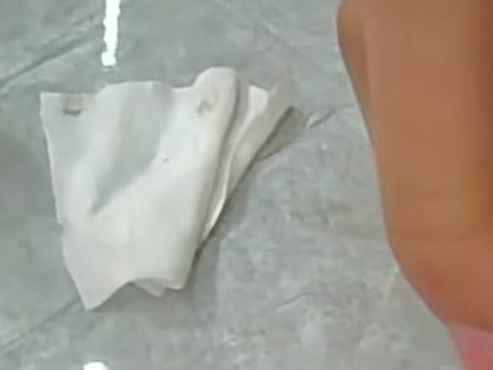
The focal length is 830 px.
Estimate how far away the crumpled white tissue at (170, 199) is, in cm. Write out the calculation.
Endpoints: (40, 109), (287, 109)
Actual span ≈ 5.7 cm
Apparent span = 287 - 40 = 247 px
Distance from the camera = focal length · actual span / apparent span = 830 · 5.7 / 247 = 19.2 cm
